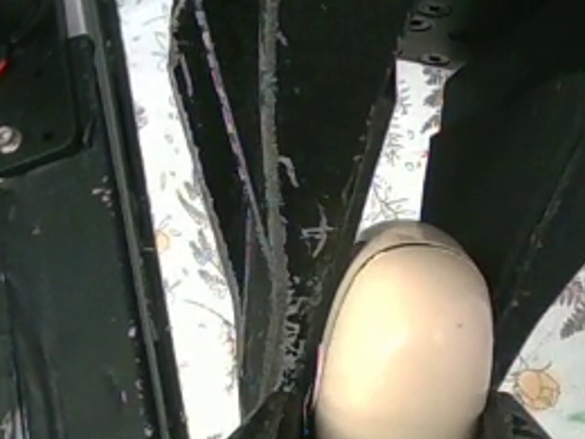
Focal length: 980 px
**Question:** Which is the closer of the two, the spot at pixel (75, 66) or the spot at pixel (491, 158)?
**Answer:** the spot at pixel (491, 158)

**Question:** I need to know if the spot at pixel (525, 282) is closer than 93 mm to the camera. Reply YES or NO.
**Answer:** NO

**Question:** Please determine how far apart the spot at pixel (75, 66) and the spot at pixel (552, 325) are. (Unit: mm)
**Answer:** 285 mm

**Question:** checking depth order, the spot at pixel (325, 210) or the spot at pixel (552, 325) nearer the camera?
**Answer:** the spot at pixel (325, 210)

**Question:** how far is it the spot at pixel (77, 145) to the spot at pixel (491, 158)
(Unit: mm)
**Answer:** 385 mm

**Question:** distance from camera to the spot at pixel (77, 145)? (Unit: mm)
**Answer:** 516 mm

